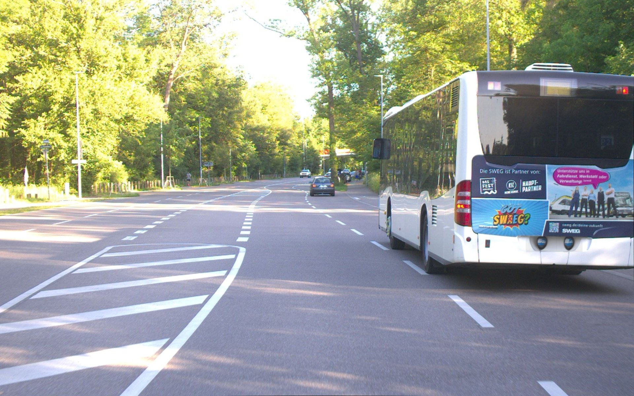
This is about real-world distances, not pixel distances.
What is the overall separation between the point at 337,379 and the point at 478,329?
3189 mm

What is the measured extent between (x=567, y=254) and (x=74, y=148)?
228 feet

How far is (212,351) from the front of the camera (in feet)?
31.8

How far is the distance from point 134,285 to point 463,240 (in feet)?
14.6

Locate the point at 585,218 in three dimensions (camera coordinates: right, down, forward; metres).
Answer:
(3.27, 0.30, 13.70)

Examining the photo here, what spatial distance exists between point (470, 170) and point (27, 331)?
591 cm

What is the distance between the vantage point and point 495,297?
1423 centimetres

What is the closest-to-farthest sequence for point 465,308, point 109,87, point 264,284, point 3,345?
point 3,345
point 465,308
point 264,284
point 109,87

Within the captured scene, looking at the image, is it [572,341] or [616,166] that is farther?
[616,166]

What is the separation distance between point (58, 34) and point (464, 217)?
68487 millimetres

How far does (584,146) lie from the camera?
13.7m

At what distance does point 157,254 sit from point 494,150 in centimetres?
878

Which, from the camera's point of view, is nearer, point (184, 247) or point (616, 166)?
point (616, 166)

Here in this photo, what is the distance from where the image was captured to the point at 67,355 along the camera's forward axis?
941 cm

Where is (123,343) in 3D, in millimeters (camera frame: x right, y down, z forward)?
(-1720, 1336, 10171)

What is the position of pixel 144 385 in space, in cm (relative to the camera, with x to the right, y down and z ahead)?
(-123, 137, 817)

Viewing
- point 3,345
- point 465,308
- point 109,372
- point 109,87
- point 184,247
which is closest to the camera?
point 109,372

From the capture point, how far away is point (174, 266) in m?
18.3

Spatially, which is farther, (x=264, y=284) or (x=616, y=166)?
(x=264, y=284)

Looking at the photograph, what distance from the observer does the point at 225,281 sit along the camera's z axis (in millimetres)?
15883

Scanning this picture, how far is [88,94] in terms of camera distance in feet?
256

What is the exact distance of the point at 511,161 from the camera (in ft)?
44.8

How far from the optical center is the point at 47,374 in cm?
851
